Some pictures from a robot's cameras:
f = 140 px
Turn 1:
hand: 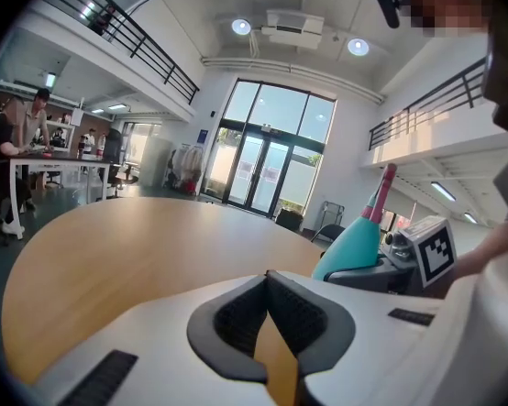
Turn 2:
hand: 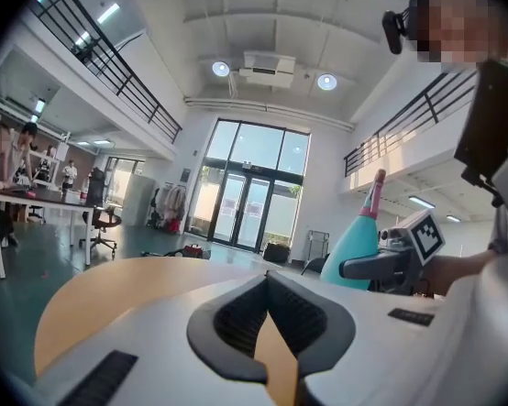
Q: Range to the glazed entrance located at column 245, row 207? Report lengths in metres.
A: Approx. 4.17 meters.
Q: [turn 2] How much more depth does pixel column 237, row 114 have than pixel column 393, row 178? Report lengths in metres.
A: Approx. 2.54 meters.
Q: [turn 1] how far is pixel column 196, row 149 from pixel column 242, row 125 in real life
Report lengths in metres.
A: Approx. 1.57 meters.
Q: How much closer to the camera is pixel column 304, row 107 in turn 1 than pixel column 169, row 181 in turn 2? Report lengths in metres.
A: 0.58 meters.
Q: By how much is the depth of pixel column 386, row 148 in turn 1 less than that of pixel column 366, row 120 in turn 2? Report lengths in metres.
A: 0.75 meters.
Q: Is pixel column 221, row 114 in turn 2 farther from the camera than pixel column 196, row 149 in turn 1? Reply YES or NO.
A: YES.
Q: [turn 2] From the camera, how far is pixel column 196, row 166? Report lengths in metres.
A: Approx. 4.21 meters.
